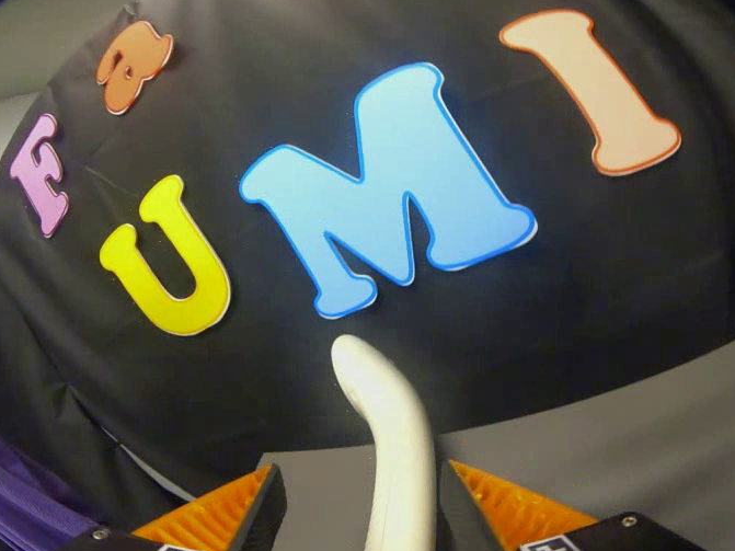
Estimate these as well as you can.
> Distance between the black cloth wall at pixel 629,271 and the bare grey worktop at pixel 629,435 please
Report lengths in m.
0.337 m
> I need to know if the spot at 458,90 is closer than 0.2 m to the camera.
nope
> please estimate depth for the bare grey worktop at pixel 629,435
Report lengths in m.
0.150 m
